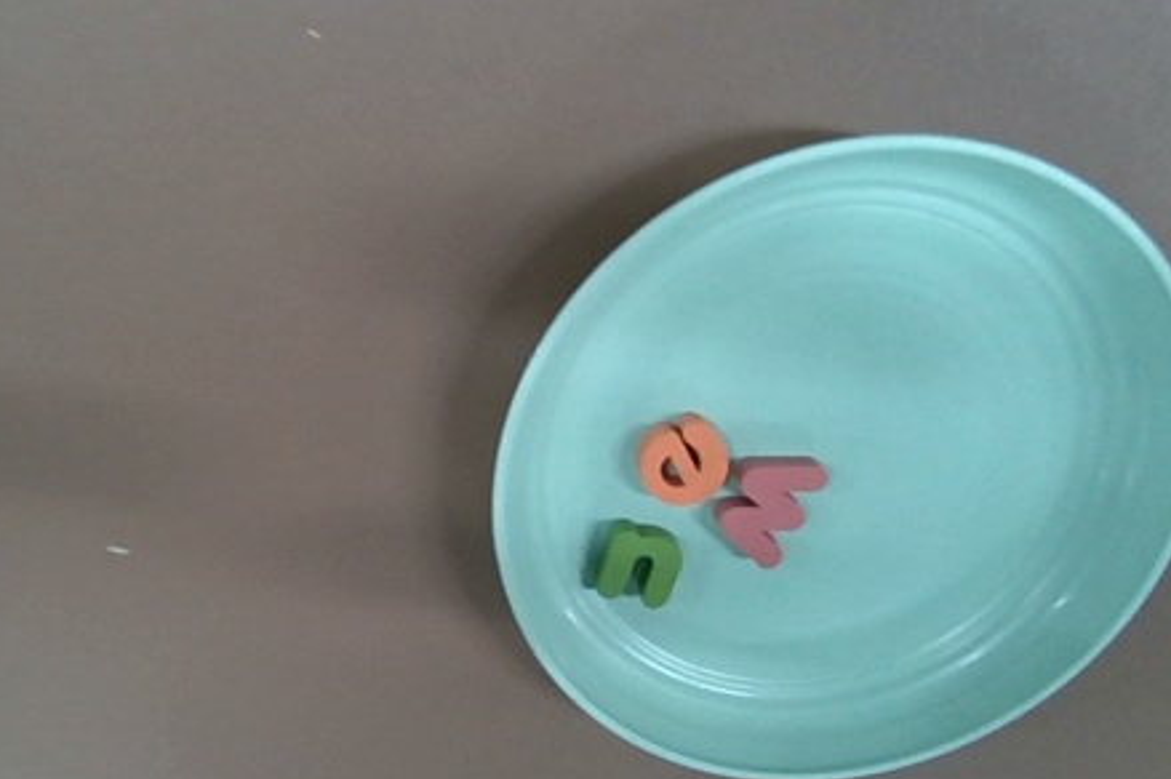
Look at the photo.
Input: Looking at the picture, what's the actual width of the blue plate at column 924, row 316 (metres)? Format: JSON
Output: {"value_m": 0.196}
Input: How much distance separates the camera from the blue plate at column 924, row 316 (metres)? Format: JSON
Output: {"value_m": 0.287}
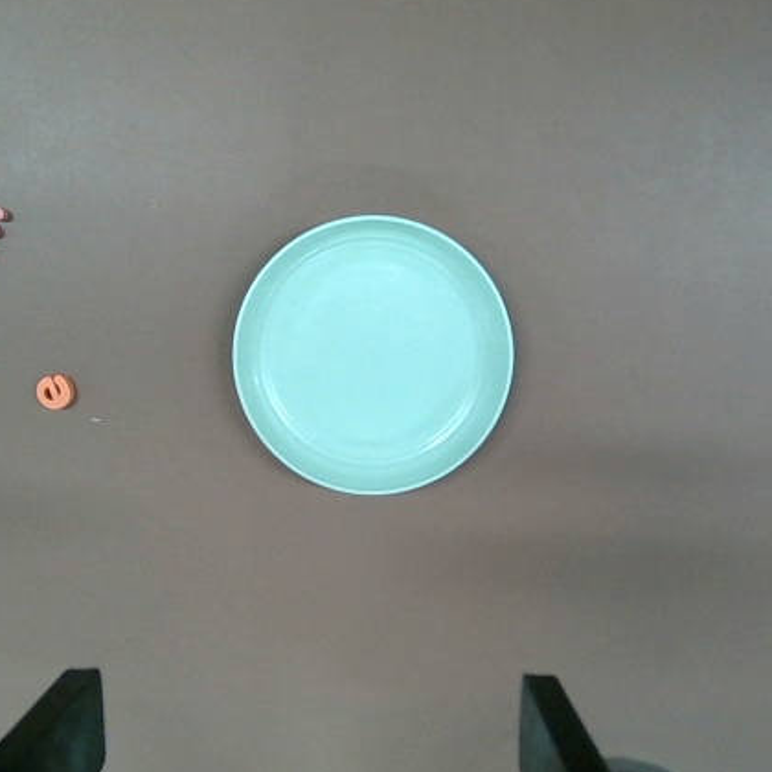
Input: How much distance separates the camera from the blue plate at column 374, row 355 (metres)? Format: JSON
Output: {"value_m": 0.522}
